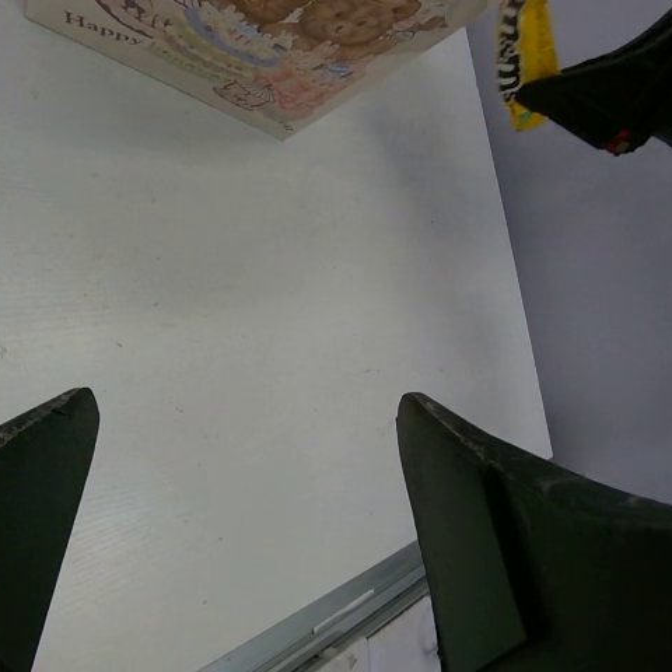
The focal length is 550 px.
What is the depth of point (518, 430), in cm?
65.3
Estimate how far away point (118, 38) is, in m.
0.329
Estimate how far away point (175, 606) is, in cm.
32.5
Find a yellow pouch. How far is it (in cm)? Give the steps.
Pixel: (524, 56)
Endpoints: (496, 65), (557, 65)
Size in pixels = 557 - 496 = 61 px
Physical size ≈ 4.6 cm
Distance = focal length · physical size / size in pixels = 550 · 4.6 / 61 = 41.5 cm
